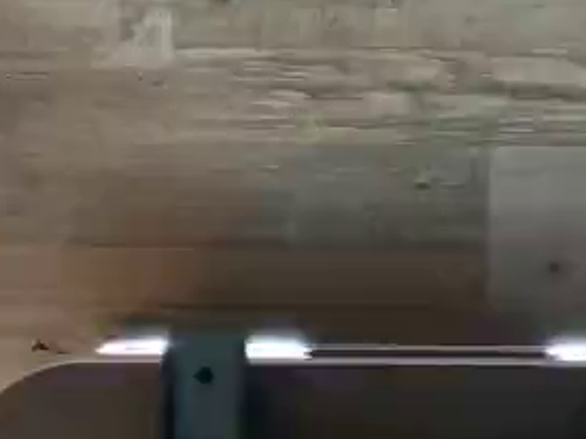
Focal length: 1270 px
From the viewpoint of this photo, pixel [77, 30] is 100 centimeters away.
Measured from the camera, the closer of pixel [317, 378] and pixel [15, 88] is pixel [317, 378].
The estimated distance from pixel [15, 88] to pixel [26, 266] is 14 centimeters.
Pixel [22, 234] sits 101 centimeters from the camera.
In this image, the depth of pixel [145, 221] is roughly 100 centimeters.
